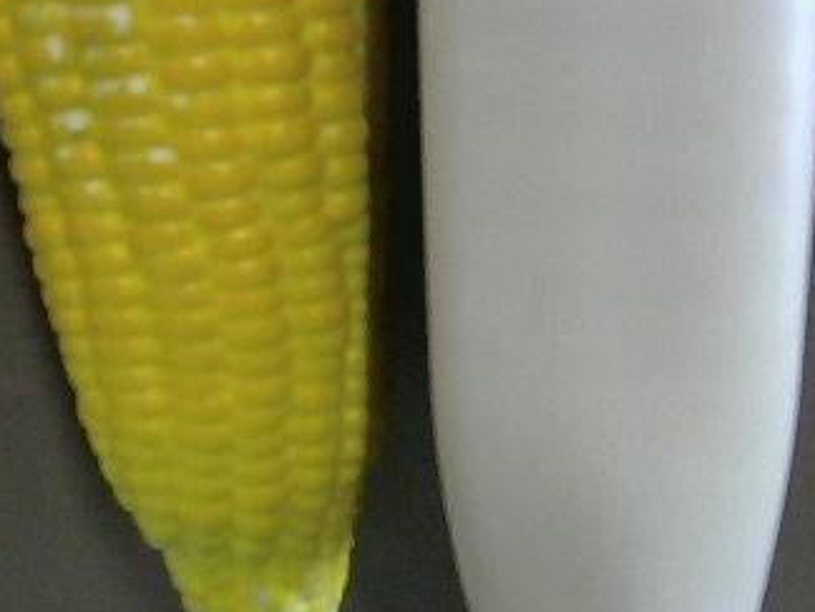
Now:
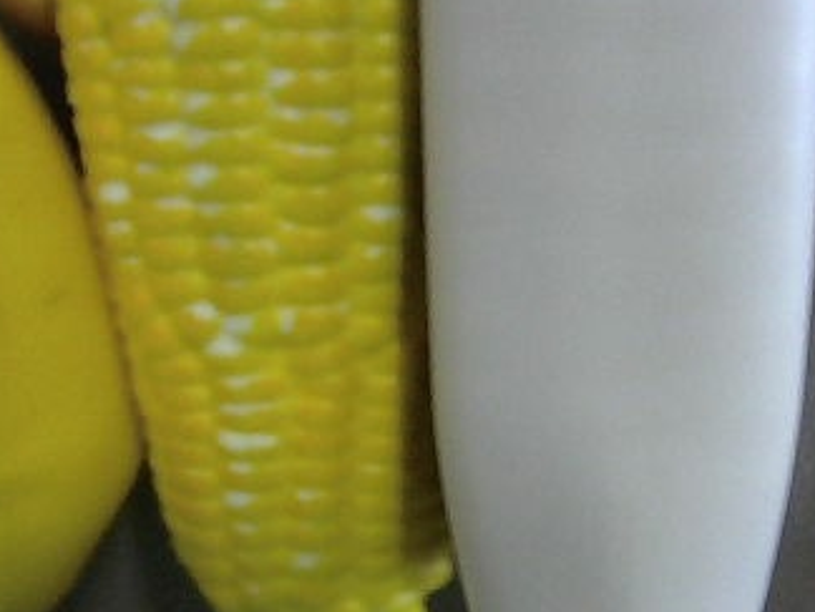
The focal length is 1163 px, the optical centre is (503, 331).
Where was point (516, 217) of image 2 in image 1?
moved
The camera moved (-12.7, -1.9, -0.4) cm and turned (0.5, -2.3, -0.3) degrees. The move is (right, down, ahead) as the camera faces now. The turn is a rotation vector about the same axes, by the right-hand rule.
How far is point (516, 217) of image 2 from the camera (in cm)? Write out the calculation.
Same point in image 1: it moved, so can't triangulate
Estimated depth ~ 10.8 cm
